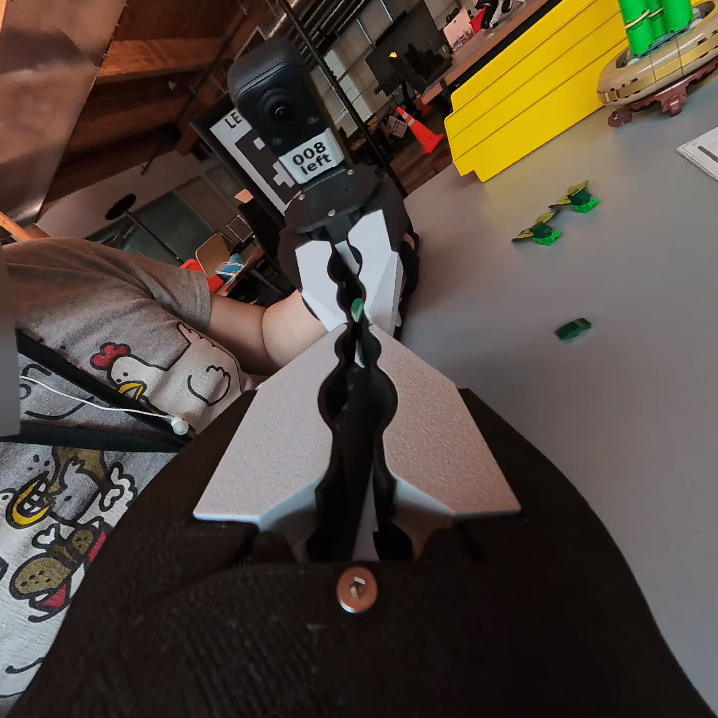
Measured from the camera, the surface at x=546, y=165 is 15 inches away.
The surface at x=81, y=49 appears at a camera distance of 111 inches.
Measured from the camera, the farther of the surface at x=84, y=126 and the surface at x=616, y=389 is the surface at x=84, y=126.
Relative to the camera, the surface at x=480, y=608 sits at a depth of 2 inches.
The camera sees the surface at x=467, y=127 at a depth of 17 inches.
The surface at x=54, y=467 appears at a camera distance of 9 inches.
